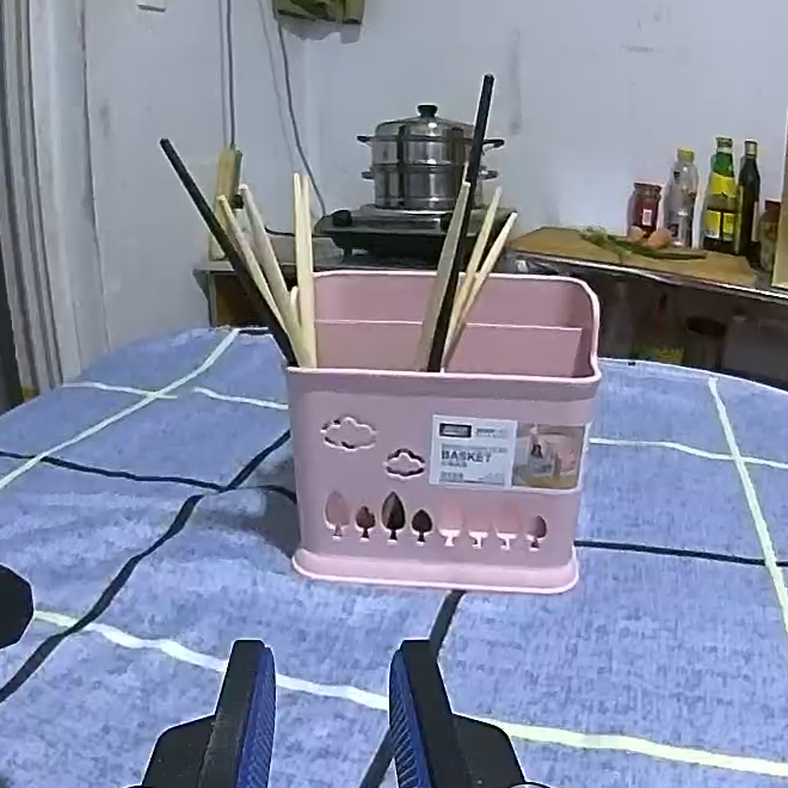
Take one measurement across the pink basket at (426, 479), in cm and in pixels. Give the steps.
Real size ≈ 13.7 cm
Edge pixels: (291, 422), (587, 436)
Apparent size = sqrt((587 - 291)^2 + (436 - 422)^2) = 296 px
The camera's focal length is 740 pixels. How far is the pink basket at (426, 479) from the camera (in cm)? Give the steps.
Distance from the camera = focal length * real size / apparent size = 740 * 13.7 / 296 = 34.2 cm
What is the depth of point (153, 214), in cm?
134.6
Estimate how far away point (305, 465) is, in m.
0.35
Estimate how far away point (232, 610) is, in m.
0.35
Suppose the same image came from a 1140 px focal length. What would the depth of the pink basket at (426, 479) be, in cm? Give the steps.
Distance from the camera = focal length * real size / apparent size = 1140 * 13.7 / 296 = 52.8 cm
